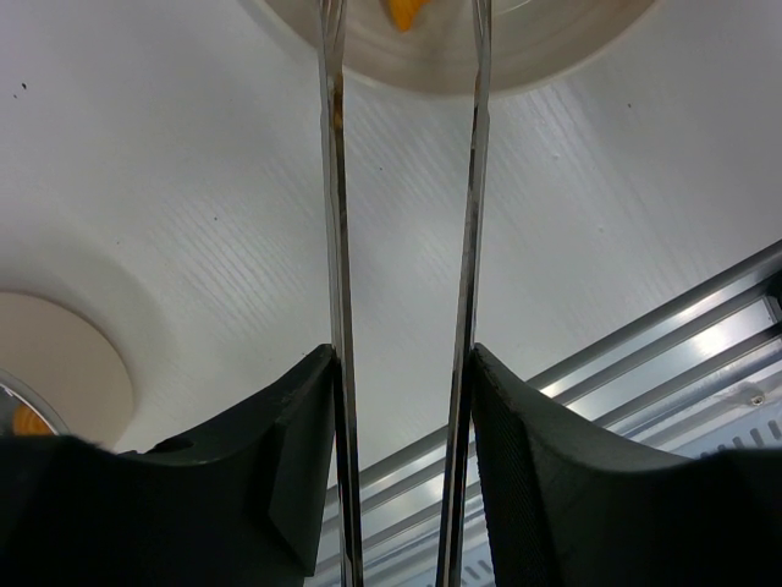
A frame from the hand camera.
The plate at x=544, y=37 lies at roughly 19.4 cm from the camera.
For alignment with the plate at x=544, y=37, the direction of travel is right.
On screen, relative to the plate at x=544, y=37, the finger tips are lower.
